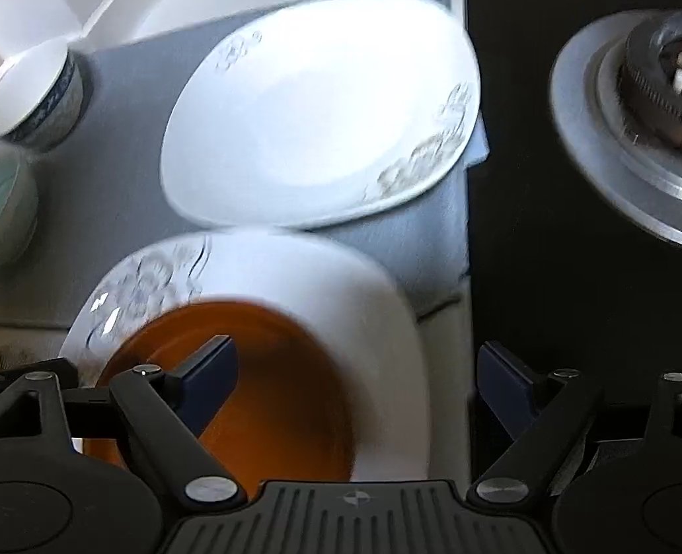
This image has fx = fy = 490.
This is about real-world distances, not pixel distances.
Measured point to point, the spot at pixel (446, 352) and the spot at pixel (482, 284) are 0.041 m apart.
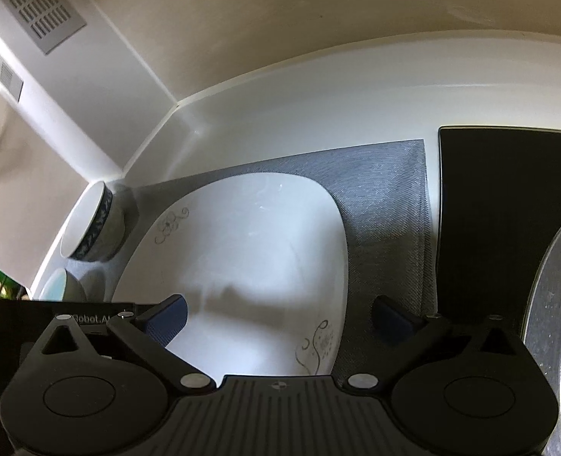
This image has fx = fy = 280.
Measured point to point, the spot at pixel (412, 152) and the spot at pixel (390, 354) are 0.167 m apart.
